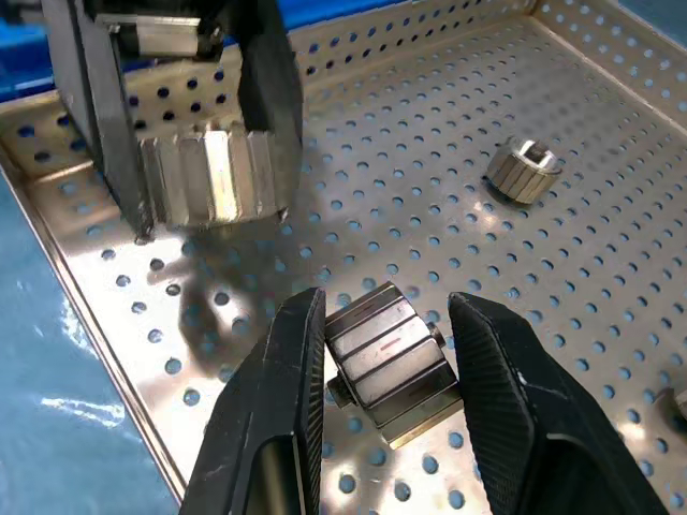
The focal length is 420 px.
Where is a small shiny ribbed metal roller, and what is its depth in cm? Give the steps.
Position in the image: (523, 171)
Edge pixels: (506, 195), (543, 142)
Size in the image = sqrt((543 - 506)^2 + (195 - 142)^2) = 65 px
Real size: about 3.6 cm
Distance = focal length * real size / size in the image = 420 * 3.6 / 65 = 23.3 cm
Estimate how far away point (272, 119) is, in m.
0.123
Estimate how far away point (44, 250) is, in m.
0.160
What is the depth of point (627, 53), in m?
0.326
